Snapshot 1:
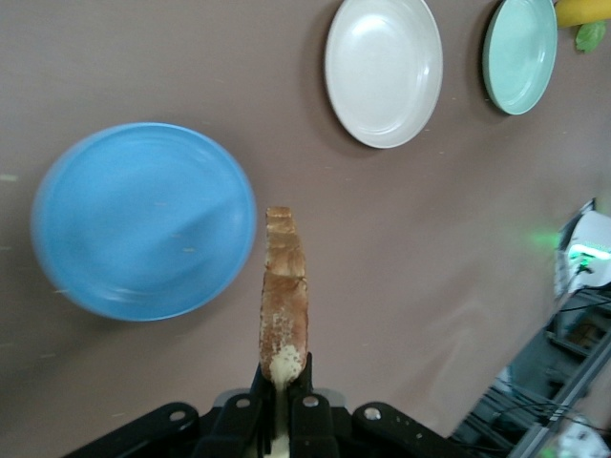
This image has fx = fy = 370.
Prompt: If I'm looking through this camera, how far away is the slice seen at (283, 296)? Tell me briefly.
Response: 0.138 metres from the camera.

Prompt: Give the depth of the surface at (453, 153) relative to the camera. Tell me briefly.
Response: Somewhere near 0.622 metres.

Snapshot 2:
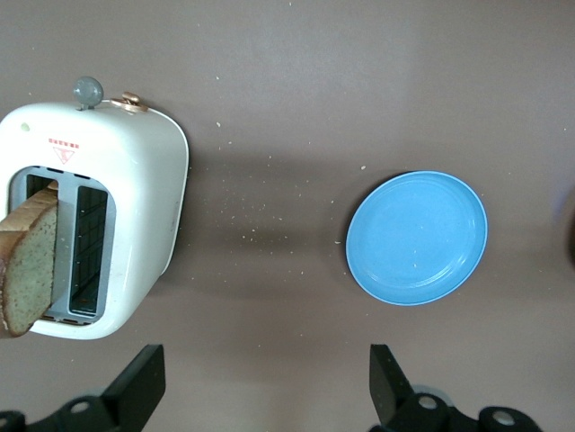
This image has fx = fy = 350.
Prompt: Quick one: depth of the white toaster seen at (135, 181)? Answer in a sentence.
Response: The depth is 0.299 metres.

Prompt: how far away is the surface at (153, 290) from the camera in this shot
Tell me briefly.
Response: 0.508 metres or so.

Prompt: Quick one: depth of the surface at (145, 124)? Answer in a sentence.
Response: Its depth is about 0.346 metres.

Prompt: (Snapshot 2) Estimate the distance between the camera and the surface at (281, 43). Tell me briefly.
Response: 0.416 metres.

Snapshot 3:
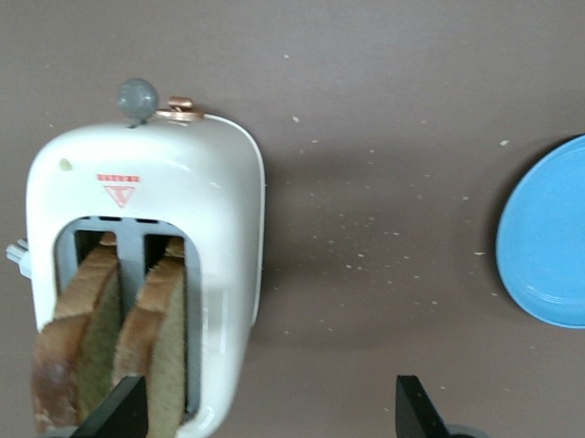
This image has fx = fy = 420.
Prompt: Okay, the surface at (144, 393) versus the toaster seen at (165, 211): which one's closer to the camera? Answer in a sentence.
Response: The surface at (144, 393) sits closer.

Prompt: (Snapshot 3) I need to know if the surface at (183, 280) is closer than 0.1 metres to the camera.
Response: No.

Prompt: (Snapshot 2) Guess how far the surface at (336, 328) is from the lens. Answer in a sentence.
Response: It's 0.544 metres away.

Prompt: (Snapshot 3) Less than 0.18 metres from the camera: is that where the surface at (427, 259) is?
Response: No.

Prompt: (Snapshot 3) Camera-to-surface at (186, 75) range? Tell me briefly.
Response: 0.380 metres, roughly.

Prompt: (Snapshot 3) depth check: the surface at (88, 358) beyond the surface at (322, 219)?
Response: No.

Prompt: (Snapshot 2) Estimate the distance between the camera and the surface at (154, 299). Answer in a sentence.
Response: I'd estimate 0.513 metres.

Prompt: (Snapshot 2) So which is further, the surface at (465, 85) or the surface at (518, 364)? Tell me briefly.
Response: Farther: the surface at (518, 364)

